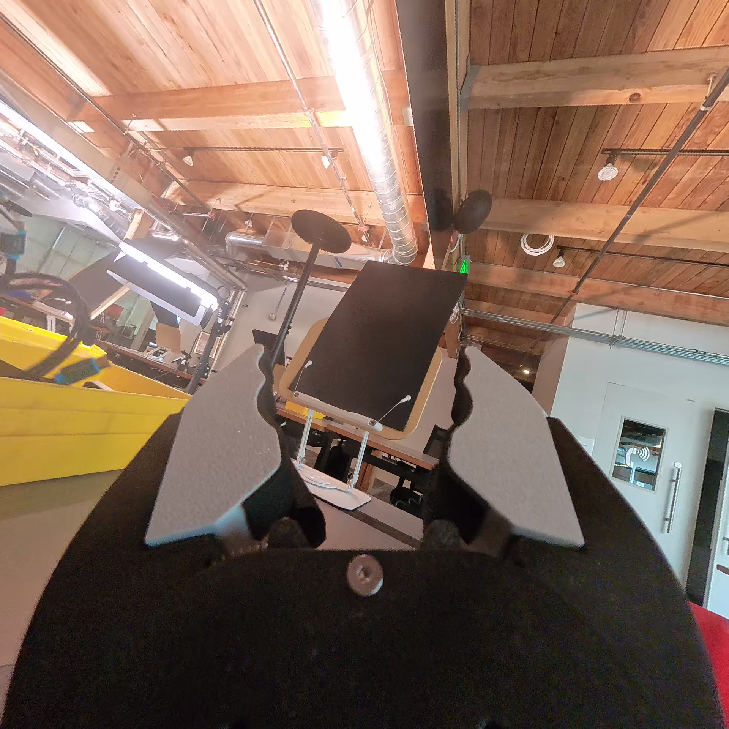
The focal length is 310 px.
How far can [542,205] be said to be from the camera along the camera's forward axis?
304.3 centimetres

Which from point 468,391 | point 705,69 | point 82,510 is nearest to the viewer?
point 468,391

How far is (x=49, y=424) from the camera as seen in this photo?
283mm

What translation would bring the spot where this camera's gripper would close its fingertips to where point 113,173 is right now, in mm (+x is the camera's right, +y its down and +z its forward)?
(-3284, -2487, 3855)

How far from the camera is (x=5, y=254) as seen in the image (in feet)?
1.053

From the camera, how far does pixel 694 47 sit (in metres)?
1.747

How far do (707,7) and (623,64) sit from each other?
0.342 m

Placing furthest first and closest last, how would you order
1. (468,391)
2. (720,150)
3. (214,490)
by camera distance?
(720,150) > (468,391) > (214,490)

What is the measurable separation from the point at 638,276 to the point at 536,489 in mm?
4884

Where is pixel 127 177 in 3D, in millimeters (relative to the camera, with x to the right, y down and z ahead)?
(-3219, -2537, 4159)

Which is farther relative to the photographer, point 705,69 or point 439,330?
point 705,69

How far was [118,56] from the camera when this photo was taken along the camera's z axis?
10.161 ft

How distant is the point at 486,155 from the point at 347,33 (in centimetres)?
174.6

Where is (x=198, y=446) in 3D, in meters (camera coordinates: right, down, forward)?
(-0.042, 0.021, 0.077)

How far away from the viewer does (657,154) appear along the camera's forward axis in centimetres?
228.9

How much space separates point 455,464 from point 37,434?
0.379m

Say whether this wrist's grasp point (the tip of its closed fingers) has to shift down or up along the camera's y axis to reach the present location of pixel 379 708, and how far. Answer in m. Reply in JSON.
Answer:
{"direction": "down", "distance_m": 0.051}

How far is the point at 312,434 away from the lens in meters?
2.424

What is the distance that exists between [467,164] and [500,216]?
1.988 ft

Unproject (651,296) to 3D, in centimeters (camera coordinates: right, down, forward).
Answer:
(345.2, -81.6, 368.1)

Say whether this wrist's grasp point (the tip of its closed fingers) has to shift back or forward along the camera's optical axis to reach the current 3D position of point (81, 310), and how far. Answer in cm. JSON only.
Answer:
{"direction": "forward", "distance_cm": 25.0}

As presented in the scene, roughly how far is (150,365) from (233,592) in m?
3.198

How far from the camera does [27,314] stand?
60.59 inches

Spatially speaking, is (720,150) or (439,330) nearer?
(439,330)

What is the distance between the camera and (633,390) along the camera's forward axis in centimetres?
402.9

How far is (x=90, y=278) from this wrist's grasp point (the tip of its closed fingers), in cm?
147.2

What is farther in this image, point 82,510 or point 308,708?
point 82,510
